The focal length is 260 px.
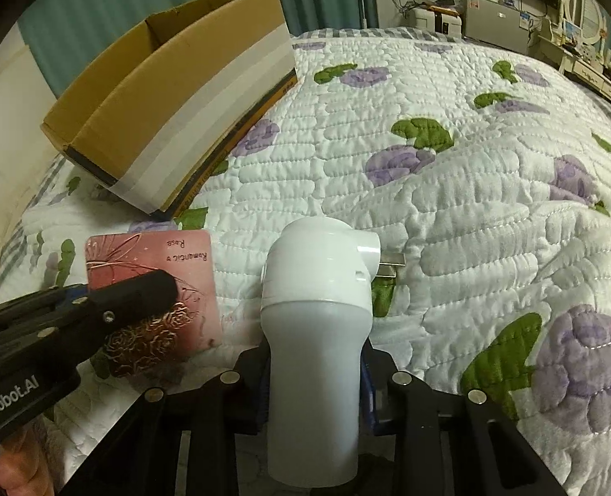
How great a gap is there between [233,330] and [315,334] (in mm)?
66

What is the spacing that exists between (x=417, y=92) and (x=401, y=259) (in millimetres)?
156

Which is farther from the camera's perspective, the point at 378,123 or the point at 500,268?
the point at 378,123

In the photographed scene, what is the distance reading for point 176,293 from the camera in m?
0.106

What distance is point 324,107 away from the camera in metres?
0.183

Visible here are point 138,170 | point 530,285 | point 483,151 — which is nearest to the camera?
point 530,285

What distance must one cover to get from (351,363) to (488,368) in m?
0.049

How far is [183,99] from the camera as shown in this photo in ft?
0.412

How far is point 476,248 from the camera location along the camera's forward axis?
83 millimetres

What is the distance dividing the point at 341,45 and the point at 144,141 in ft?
0.757

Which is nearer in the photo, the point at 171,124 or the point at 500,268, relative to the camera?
the point at 500,268

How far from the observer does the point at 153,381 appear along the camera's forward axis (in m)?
0.115

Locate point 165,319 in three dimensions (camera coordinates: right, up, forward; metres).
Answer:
(-0.067, -0.033, 0.105)

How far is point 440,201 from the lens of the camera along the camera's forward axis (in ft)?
0.309

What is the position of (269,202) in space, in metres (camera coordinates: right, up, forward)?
(-0.024, 0.030, 0.165)

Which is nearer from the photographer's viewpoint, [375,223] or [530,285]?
[530,285]

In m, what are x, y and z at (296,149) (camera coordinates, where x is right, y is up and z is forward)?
(-0.006, 0.070, 0.174)

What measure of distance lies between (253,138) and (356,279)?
152mm

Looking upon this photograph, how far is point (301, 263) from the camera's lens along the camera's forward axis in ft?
0.284

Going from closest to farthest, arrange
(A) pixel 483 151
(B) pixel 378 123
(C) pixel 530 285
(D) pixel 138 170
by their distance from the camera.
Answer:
1. (C) pixel 530 285
2. (A) pixel 483 151
3. (D) pixel 138 170
4. (B) pixel 378 123

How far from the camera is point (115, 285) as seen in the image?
81mm

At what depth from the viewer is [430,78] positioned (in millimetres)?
171

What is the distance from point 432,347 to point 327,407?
48 millimetres
